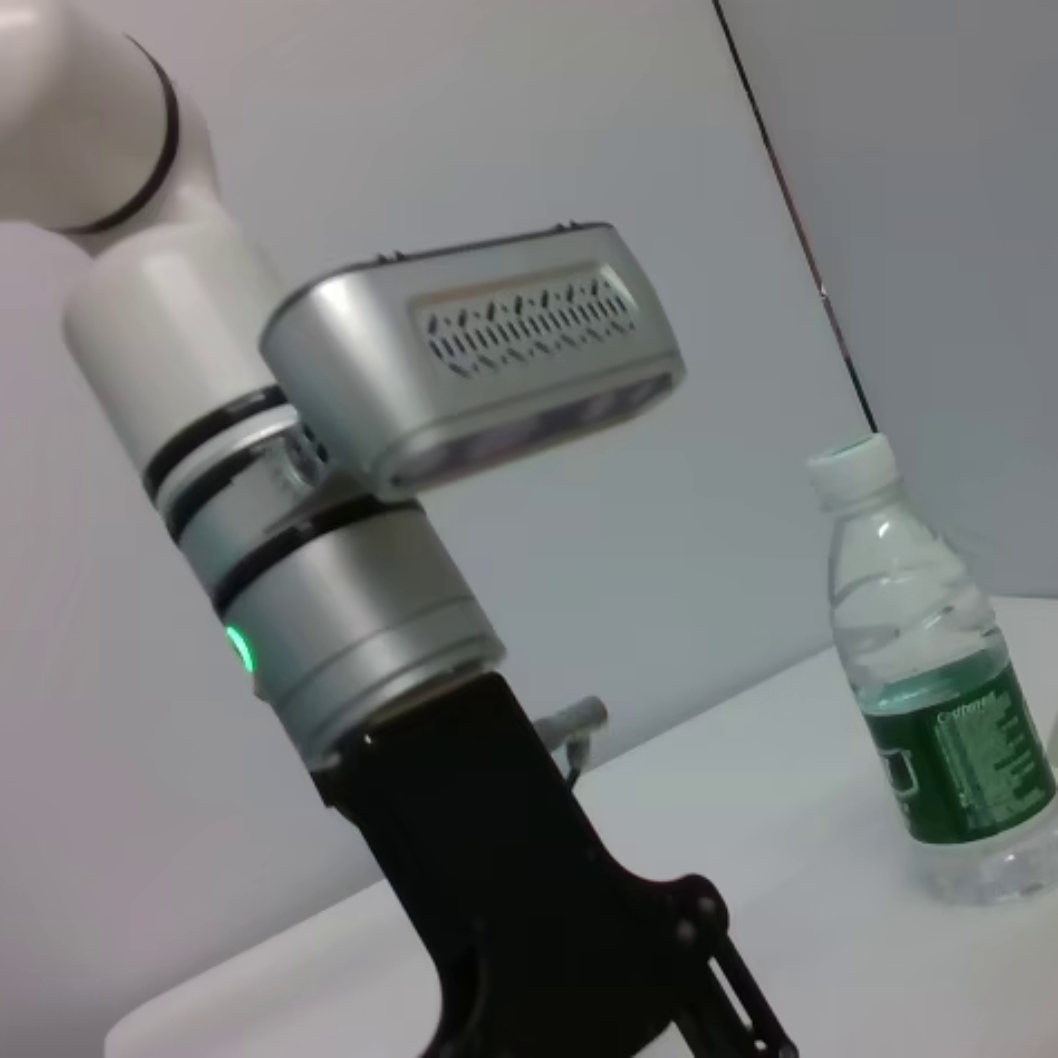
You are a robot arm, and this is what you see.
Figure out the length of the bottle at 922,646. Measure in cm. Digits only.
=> 18.2
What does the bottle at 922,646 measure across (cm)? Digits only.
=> 5.9
